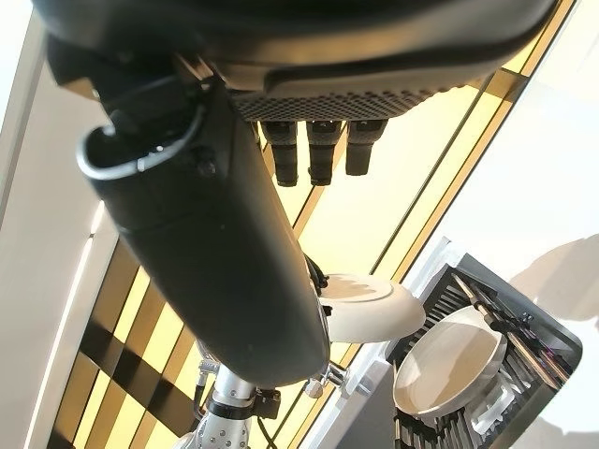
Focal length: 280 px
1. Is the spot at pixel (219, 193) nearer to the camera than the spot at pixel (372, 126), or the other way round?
the spot at pixel (219, 193)
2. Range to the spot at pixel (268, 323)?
2.7 in
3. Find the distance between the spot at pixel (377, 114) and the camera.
3.1 in
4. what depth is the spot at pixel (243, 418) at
12.4 in
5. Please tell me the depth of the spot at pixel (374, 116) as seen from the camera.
3.2 in
